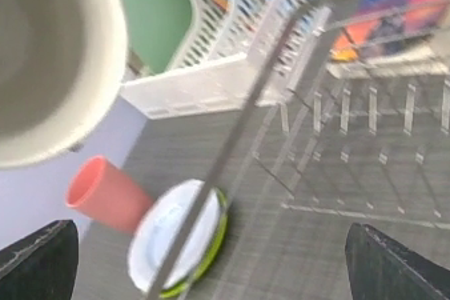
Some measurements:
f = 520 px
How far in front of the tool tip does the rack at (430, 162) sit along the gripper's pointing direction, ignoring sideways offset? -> 21.6 centimeters
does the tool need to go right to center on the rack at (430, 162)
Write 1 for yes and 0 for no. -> 1
